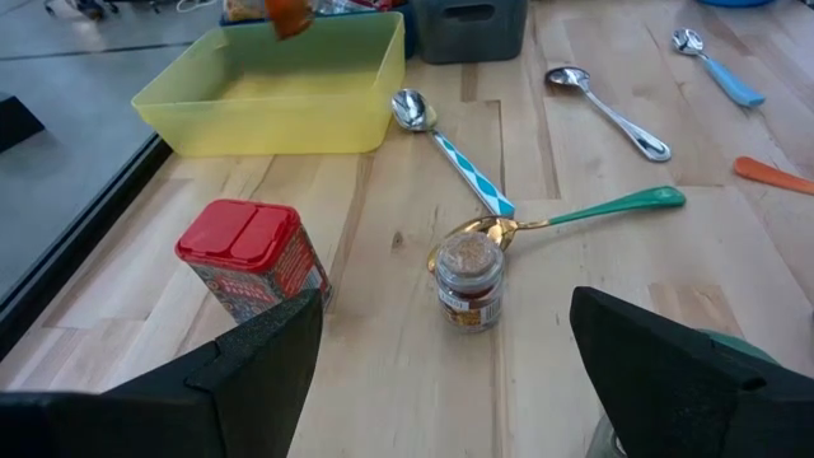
Do the jaws appear to the left of the lid located at (238, 233)? True or false?
false
Relative to the teal handle located at (659, 197), is the gripper on the right or the left in this photo?
left
If the gripper moves 9.4 cm straight forward, do its fingertips undershoot the position level with the lid located at (238, 233)? True or false?
true
